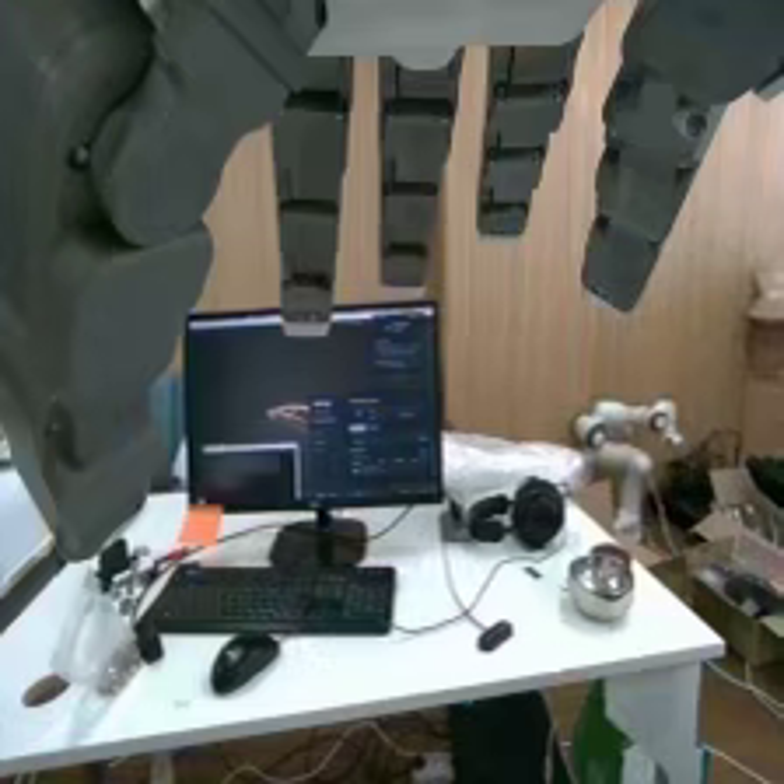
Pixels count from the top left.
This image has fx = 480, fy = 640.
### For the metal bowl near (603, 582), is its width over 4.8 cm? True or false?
true

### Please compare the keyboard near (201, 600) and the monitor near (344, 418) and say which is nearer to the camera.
keyboard

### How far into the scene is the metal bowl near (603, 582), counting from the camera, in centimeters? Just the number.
83.4

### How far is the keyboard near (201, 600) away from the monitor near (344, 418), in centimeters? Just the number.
37.7

